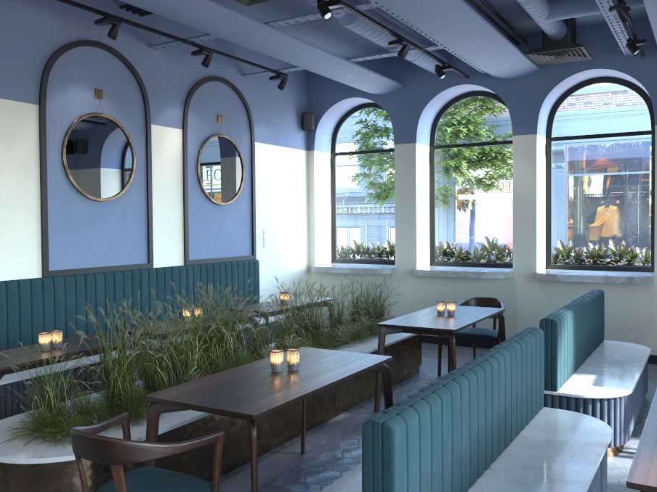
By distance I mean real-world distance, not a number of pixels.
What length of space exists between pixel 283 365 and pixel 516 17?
17.0ft

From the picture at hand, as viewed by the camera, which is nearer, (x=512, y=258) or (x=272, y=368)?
(x=272, y=368)

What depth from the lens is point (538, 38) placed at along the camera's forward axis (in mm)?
7728

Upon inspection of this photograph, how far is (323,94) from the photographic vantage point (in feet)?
30.6

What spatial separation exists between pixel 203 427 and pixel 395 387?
2.77 metres

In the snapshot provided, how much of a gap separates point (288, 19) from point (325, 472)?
3945mm

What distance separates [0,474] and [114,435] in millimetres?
557

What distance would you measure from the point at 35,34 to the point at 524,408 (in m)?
5.06

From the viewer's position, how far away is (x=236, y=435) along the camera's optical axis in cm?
424

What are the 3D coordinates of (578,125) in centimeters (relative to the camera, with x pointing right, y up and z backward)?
(313, 152, -800)

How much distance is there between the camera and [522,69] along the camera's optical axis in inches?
295

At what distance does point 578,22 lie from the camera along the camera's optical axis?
733cm

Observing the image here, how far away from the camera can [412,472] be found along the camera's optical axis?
2256 millimetres

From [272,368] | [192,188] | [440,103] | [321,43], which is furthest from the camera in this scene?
[440,103]

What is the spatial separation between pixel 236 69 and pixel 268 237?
7.27 feet

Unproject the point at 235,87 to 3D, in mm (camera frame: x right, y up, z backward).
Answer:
(-1151, 1974, -8017)

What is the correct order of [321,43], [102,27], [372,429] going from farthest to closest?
[321,43] → [102,27] → [372,429]

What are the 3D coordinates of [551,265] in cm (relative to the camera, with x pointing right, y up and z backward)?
(286, -26, -820)

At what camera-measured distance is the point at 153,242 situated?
692cm

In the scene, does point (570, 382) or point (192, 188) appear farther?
point (192, 188)

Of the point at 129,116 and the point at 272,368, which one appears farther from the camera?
the point at 129,116

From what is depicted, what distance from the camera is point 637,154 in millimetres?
7657

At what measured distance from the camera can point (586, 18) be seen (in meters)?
7.18
